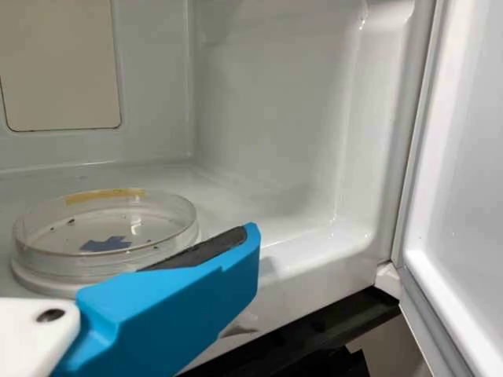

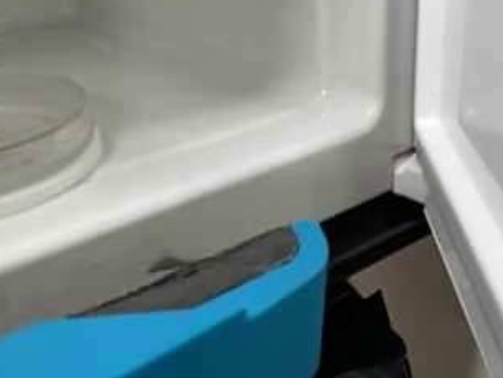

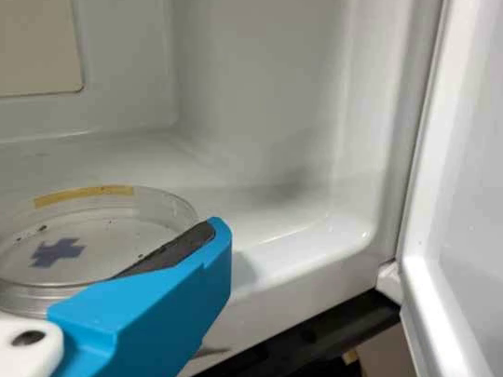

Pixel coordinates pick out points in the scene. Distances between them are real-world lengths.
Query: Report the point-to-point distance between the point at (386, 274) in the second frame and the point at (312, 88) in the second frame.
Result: That's roughly 2.9 inches.
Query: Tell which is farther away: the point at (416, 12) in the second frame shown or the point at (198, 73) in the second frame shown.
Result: I think the point at (198, 73) in the second frame shown.
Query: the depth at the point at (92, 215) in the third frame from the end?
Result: Estimated at 8.2 inches.
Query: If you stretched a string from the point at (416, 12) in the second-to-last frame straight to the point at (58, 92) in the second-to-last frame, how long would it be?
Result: Approximately 5.1 inches.
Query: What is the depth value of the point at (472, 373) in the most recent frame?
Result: The point at (472, 373) in the most recent frame sits about 5.3 inches away.
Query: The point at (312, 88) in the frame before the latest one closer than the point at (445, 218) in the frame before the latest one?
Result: no
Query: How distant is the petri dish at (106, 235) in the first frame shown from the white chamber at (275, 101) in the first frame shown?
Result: The distance is about 5.7 inches.
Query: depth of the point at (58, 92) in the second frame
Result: It's roughly 10.7 inches from the lens.
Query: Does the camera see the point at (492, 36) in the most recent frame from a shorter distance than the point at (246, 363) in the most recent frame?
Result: yes
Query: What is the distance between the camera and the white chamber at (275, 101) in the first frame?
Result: Roughly 10.1 inches from the viewpoint.
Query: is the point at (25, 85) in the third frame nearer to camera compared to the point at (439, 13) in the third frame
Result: no
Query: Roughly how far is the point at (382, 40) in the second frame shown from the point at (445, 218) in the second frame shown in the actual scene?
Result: Roughly 2.5 inches in a straight line.
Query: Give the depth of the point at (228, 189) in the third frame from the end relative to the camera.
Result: Depth: 11.3 inches.
